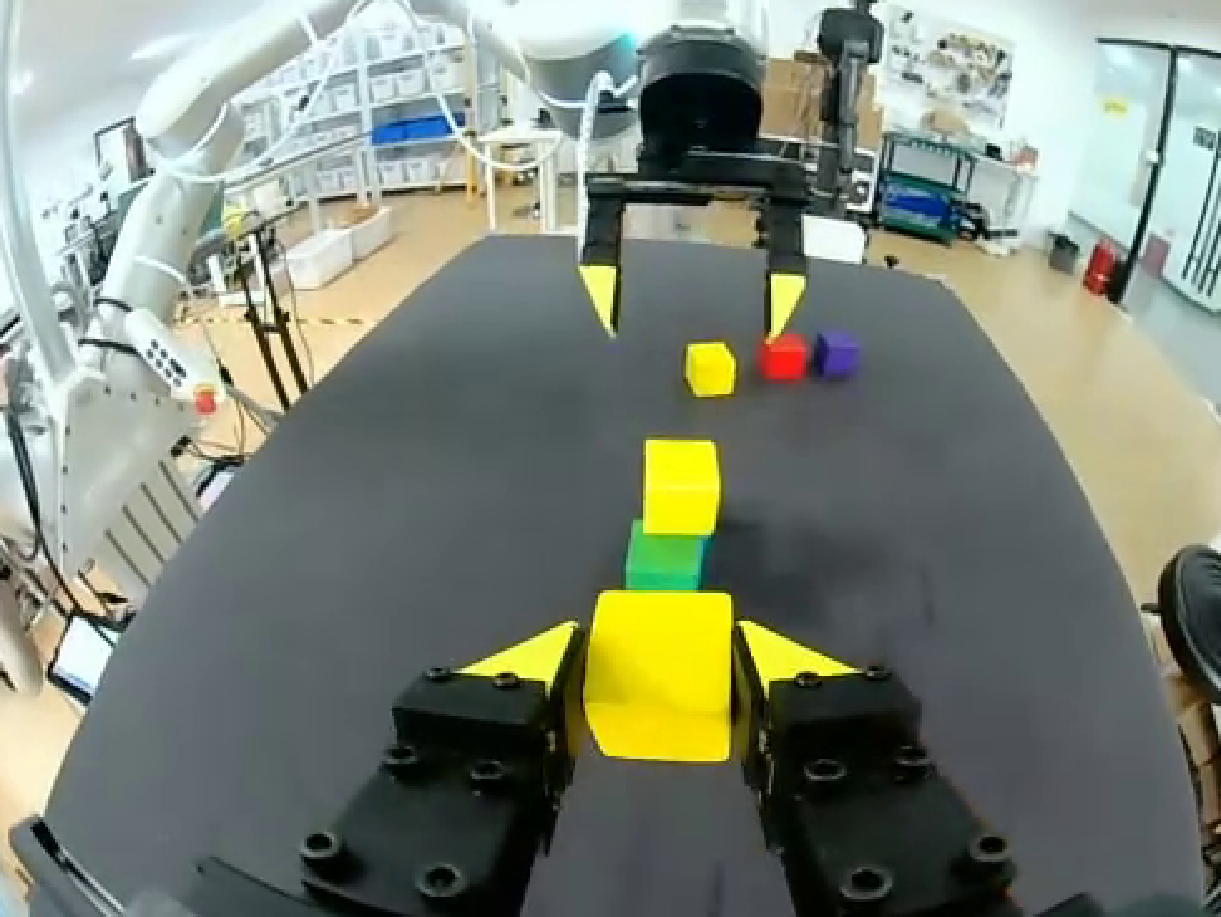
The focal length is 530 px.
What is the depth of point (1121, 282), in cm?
308.5
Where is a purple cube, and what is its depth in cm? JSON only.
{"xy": [837, 352], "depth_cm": 44.1}
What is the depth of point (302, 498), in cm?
30.2
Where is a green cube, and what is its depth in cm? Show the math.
Pixel: (664, 561)
Edges: (626, 554), (701, 563)
Span in pixels = √((701 - 626)² + (563 - 554)²) = 76 px
Actual span ≈ 3.2 cm
Depth = focal length × actual span / span in pixels = 530 × 3.2 / 76 = 22.3 cm
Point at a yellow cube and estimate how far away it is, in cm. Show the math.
Pixel: (679, 466)
Edges: (682, 440), (682, 533)
Span in pixels = 533 - 440 = 93 px
Actual span ≈ 4.0 cm
Depth = focal length × actual span / span in pixels = 530 × 4.0 / 93 = 22.8 cm
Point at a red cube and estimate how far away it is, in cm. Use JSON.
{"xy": [787, 355], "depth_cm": 43.2}
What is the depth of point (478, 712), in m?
0.063
